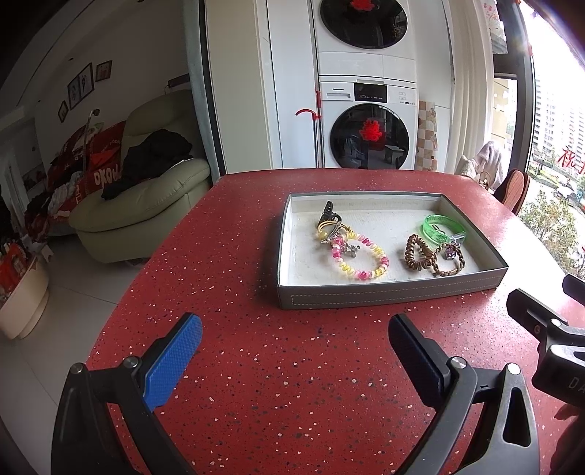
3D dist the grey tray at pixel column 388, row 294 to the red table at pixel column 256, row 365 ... 143 millimetres
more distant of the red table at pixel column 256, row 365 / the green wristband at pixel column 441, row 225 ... The green wristband
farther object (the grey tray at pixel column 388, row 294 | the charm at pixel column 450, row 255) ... The charm
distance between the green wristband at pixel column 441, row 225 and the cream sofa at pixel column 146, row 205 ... 1099 millimetres
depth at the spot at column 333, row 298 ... 214 millimetres
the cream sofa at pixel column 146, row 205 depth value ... 873 millimetres
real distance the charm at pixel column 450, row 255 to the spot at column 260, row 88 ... 1035 millimetres
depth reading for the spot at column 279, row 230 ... 352 millimetres
